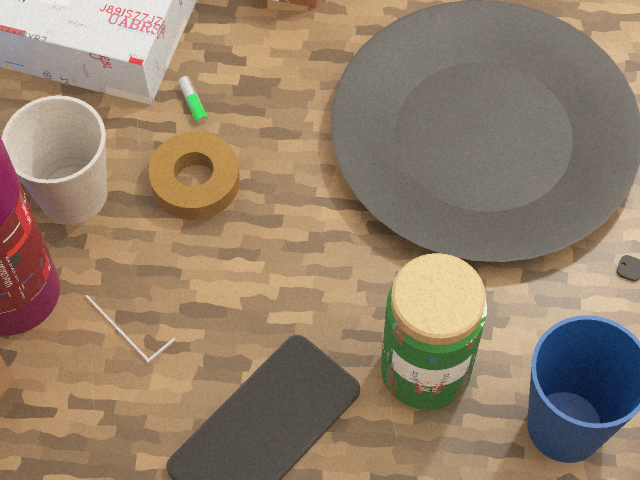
Input: Looking at this photo, what's the depth of the surface at (481, 122)? I need it in cm. Leave out the unit.
Output: 105.6
Input: Along the viewing direction, how far away is the cup at pixel (57, 153)? I need it in cm. Leave out the unit.
Output: 102.2
Input: Please verify whether the lens is less than 30 centimeters from the jar at pixel (432, 330). Answer yes or no.
Output: no
Input: How far from the camera would you say the phone at pixel (269, 418) is? I need it in cm. Leave out the unit.
Output: 93.1
Input: How far back from the lens is the surface at (536, 371)? I need it in cm. Leave out the unit.
Output: 87.2
